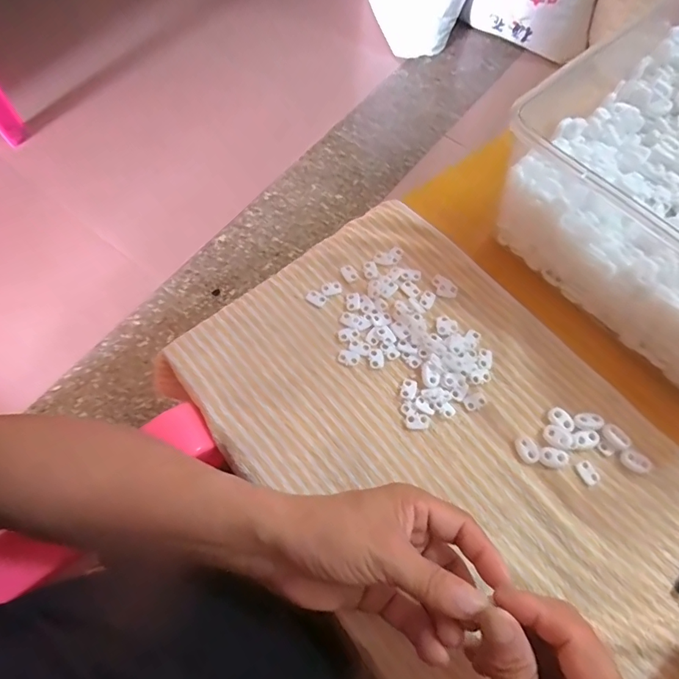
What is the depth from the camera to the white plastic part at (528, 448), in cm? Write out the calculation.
Edges: (526, 436), (526, 464)
Real size parallel to the image plane ≈ 2.2 cm
Apparent size = 464 − 436 = 28 px
Focal length ≈ 450 px
Depth = focal length × real size ÷ apparent size = 450 × 2.2 ÷ 28 = 35.4 cm
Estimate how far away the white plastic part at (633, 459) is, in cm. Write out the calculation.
Edges: (620, 452), (650, 470)
Real size parallel to the image plane ≈ 2.8 cm
Apparent size = √((650 − 620)² + (470 − 452)²) = 35 px
Depth = focal length × real size ÷ apparent size = 450 × 2.8 ÷ 35 = 36.0 cm
